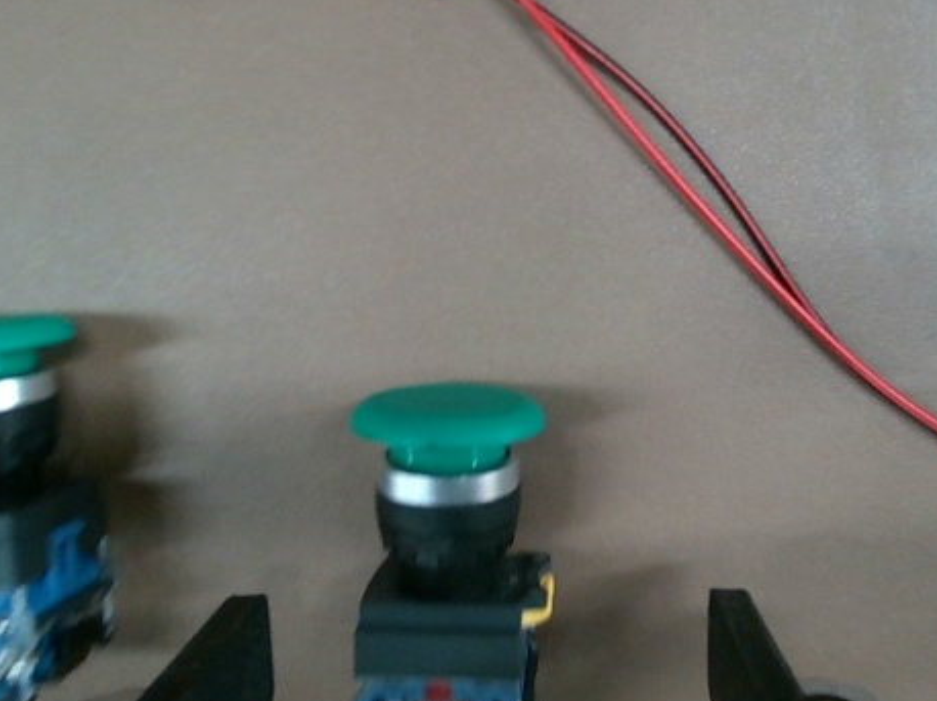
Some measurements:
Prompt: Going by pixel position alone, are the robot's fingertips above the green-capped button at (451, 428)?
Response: No.

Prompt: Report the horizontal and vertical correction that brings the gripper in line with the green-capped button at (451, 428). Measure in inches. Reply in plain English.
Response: Needs 0.3 inches to the left and 1.7 inches up to point at the green-capped button at (451, 428).

